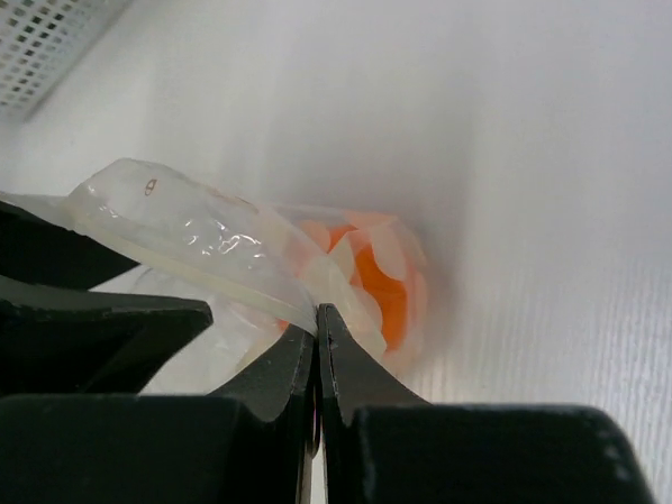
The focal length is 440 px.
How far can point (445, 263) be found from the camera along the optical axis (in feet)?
0.836

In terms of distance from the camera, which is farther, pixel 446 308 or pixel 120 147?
pixel 120 147

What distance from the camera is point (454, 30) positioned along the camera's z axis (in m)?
0.267

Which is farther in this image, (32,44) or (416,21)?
(32,44)

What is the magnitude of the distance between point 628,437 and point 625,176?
0.419ft

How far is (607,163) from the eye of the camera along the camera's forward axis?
0.745ft

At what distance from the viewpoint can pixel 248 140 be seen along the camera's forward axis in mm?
320

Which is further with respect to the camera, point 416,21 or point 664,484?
point 416,21

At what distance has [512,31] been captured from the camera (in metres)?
0.253

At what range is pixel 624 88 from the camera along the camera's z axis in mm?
227

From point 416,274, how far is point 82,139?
333 millimetres

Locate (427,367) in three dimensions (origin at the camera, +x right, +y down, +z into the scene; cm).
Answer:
(5.2, 6.6, 25.2)

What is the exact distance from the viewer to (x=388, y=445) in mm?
32

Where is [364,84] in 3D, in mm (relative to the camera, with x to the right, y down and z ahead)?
(19, -109, 288)

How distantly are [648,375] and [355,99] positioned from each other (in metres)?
0.224

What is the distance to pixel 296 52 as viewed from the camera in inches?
12.30

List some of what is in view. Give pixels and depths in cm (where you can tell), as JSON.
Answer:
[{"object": "basket", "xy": [38, 36], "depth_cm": 35.6}, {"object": "zip-top bag", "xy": [194, 221]}, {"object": "orange ball", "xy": [375, 293]}]

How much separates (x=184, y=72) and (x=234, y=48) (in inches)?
1.94
